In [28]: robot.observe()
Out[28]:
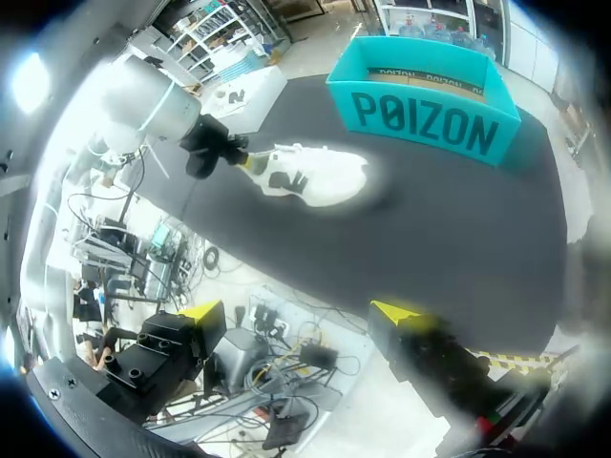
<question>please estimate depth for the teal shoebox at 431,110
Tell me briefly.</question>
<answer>Around 265 mm.</answer>
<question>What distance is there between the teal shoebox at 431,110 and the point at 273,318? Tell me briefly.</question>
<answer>That's roughly 1160 mm.</answer>
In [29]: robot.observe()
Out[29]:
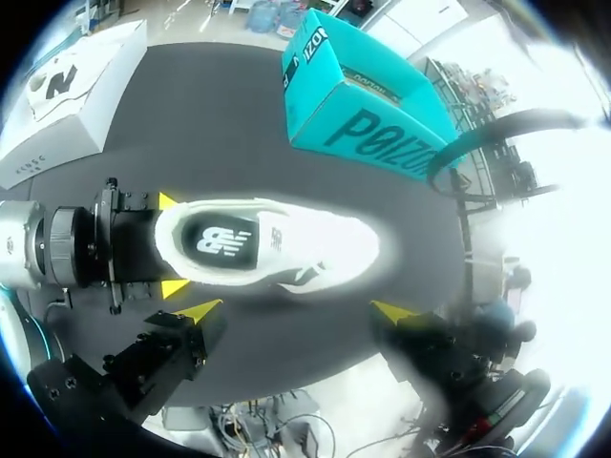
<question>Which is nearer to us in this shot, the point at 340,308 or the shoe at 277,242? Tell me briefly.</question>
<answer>The shoe at 277,242 is closer.</answer>
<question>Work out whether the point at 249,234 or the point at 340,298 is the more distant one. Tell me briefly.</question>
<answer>The point at 340,298 is the more distant one.</answer>
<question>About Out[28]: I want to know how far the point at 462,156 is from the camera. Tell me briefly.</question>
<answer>Estimated at 315 mm.</answer>
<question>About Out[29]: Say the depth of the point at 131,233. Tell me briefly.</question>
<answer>That's 198 mm.</answer>
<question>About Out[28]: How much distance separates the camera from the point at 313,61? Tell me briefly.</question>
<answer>Maybe 2014 mm.</answer>
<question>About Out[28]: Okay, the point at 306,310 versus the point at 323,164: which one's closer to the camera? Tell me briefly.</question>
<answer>The point at 323,164 is the nearer one.</answer>
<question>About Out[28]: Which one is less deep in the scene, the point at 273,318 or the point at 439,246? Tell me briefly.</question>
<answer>The closer one is the point at 439,246.</answer>
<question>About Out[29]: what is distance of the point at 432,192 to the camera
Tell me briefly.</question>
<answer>The depth is 501 mm.</answer>
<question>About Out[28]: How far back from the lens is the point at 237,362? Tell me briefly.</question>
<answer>That's 892 mm.</answer>
